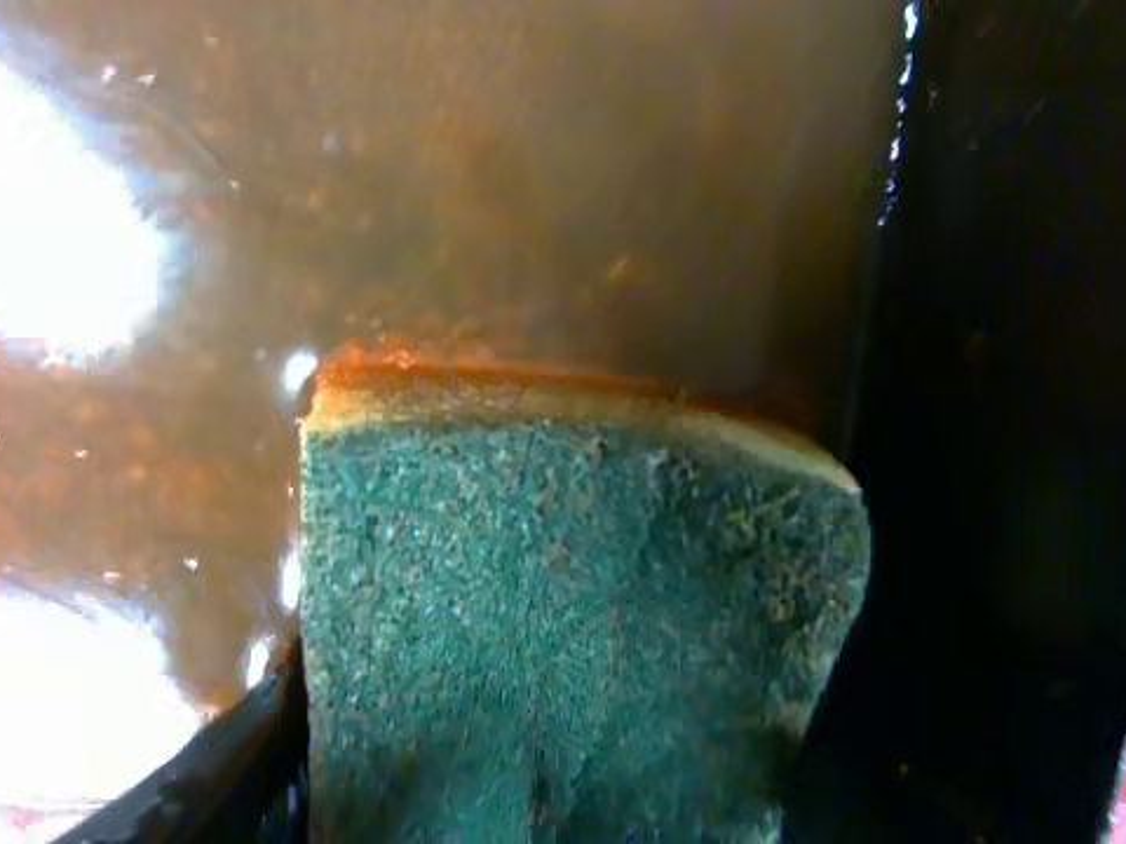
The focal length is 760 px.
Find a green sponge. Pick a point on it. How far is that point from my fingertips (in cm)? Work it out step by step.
Where the fingertips would meet: pixel (528, 693), depth ≈ 9.5 cm
Green sponge: pixel (557, 613), depth ≈ 7.3 cm
Ahead = object depth - fingertip depth = 7.3 - 9.5 = -2.2 cm
Right of the fingertips ≈ 0.3 cm
Down from the fingertips ≈ -1.6 cm
Distance = √(ahead² + right² + down²) = √((-2.2)² + 0.3² + (-1.6)²) = 2.7 cm
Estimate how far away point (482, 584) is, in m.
0.07
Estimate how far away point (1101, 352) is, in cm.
6.6
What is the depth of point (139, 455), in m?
0.09
